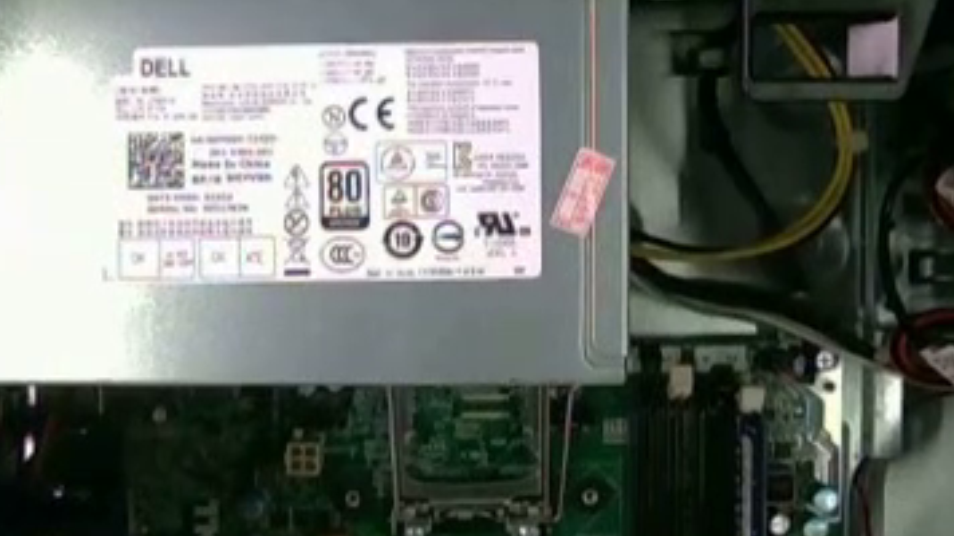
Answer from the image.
Estimate the actual length of the white label near column 280, row 162. Give it in millimetres.
Answer:
Maybe 76 mm.
Measured side to side, is the white label near column 280, row 162 larger than 100 mm?
Answer:
no
